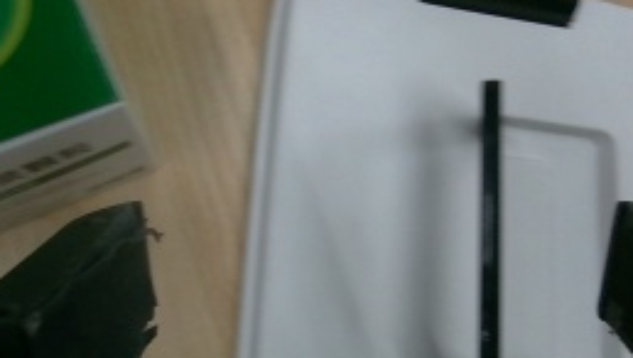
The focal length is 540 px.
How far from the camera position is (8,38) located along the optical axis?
137mm

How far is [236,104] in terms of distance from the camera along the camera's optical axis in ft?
0.728

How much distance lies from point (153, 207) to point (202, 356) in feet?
0.197

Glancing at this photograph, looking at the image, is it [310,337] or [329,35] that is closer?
[310,337]

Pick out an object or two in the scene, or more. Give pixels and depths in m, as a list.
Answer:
- thin black handle (487, 248): 0.167 m

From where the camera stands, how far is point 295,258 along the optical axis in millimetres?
185

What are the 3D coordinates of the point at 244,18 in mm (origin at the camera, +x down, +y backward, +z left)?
(-68, -230, 31)

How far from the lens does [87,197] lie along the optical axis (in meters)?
0.203

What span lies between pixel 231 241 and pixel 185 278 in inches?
0.88

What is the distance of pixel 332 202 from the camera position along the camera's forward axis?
19.2 cm

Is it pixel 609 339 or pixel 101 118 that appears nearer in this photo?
pixel 101 118

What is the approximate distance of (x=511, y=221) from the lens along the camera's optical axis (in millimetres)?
205

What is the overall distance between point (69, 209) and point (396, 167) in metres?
0.124

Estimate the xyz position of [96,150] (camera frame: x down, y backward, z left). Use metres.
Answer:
(-0.008, -0.161, 0.065)

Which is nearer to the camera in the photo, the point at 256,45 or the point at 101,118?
the point at 101,118

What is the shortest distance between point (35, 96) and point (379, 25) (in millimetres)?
127

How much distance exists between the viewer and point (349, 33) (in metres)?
0.207

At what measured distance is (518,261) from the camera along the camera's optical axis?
0.202 m
